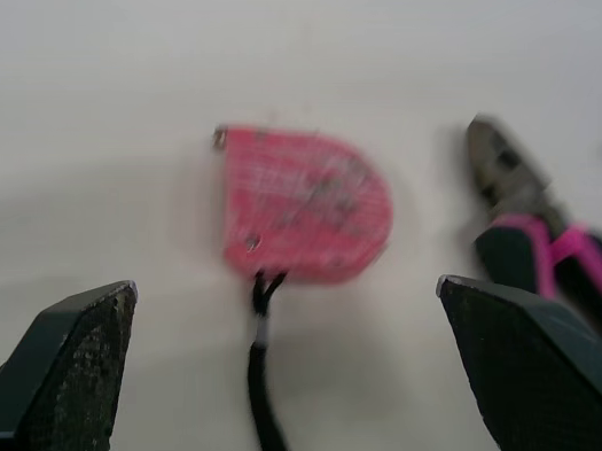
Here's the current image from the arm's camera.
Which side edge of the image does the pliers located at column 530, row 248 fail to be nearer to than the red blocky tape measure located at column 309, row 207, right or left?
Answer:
left
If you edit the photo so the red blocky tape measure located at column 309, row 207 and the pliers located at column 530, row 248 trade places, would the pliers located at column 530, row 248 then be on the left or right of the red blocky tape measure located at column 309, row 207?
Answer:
left
